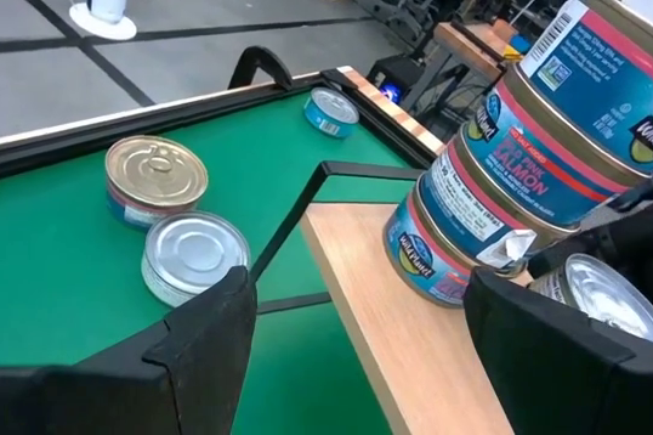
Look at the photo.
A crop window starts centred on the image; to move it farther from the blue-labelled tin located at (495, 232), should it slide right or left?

left

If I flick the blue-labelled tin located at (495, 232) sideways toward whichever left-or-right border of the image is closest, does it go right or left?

right

